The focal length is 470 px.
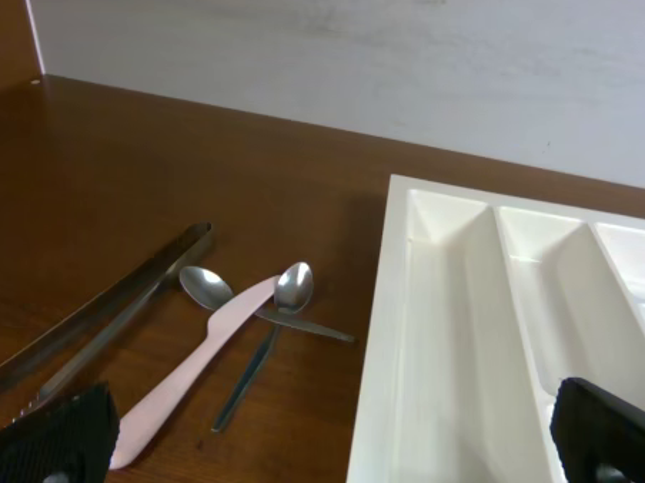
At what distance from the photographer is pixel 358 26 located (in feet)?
1.772

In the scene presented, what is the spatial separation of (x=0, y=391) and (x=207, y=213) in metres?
0.211

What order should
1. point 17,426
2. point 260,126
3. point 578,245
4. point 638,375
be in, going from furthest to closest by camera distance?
point 260,126
point 578,245
point 638,375
point 17,426

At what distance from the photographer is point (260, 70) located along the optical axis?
59.5 centimetres

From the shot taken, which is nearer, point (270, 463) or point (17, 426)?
point (17, 426)

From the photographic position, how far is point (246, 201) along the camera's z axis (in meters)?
0.450

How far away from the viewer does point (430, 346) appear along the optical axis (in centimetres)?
32.3

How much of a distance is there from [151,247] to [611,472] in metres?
0.357

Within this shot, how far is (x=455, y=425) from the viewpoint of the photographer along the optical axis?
273 mm

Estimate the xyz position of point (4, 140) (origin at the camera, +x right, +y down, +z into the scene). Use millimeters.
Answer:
(-339, -108, 502)

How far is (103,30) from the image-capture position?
61.3 centimetres

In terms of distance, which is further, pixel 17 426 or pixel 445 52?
pixel 445 52

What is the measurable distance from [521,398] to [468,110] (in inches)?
16.02

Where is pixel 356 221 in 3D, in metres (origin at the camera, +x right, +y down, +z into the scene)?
(0.032, -0.019, 0.441)

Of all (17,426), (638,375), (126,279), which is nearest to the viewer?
(17,426)

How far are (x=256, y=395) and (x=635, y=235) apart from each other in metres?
0.339

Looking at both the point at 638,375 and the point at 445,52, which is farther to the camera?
the point at 445,52

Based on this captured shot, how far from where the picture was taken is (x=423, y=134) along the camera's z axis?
0.593 metres

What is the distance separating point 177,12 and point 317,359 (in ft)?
1.602

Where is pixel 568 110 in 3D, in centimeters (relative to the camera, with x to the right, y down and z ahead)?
(29.2, -15.6, 53.7)

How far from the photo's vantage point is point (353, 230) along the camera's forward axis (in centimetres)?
42.9

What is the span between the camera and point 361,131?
61.0 cm

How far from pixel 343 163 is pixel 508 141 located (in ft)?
0.710
